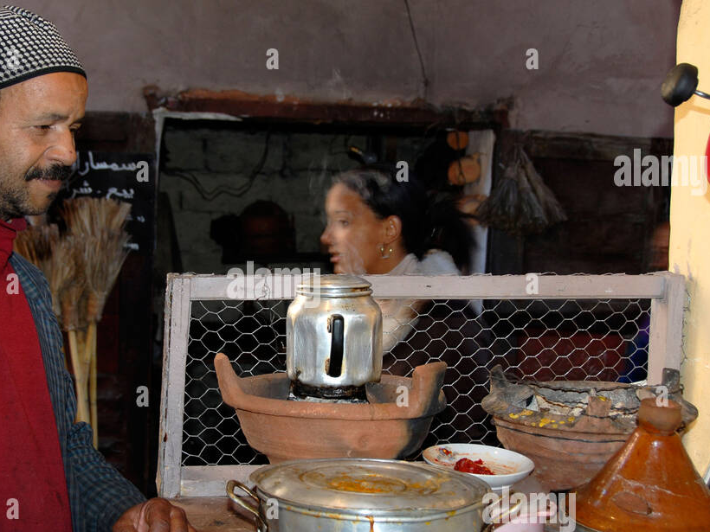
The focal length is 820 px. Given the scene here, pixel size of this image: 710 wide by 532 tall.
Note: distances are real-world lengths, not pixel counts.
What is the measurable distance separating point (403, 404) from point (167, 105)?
333 centimetres

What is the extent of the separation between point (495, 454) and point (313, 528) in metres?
0.86

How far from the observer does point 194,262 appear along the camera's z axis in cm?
876

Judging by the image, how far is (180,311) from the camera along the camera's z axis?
7.75 ft

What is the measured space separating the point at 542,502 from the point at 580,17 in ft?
14.1

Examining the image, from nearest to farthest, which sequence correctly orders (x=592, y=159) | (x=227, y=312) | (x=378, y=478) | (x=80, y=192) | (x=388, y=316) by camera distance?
(x=378, y=478) < (x=388, y=316) < (x=80, y=192) < (x=592, y=159) < (x=227, y=312)

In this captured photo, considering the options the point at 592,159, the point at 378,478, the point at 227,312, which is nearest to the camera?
the point at 378,478

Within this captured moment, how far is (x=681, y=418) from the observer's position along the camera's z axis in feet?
5.72

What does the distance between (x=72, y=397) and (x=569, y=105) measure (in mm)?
4220

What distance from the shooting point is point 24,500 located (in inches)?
69.1

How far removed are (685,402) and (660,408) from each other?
0.53 m

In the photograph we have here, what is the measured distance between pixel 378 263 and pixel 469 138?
5.80 feet

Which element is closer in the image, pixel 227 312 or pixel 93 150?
pixel 93 150

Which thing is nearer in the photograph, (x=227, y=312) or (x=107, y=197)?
(x=107, y=197)

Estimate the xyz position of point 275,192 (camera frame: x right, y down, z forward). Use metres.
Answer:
(-0.85, -0.78, 8.77)

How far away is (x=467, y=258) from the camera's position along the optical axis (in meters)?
5.43

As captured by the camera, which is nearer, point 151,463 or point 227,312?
point 151,463

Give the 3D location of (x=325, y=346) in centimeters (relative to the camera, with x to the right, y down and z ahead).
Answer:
(-7, 19, 195)

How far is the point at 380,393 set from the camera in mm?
2219

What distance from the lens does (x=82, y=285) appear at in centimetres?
454

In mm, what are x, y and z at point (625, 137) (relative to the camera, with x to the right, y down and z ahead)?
(1754, -833, 5622)

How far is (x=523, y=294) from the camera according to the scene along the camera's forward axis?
2568mm

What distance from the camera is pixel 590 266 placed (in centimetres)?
562
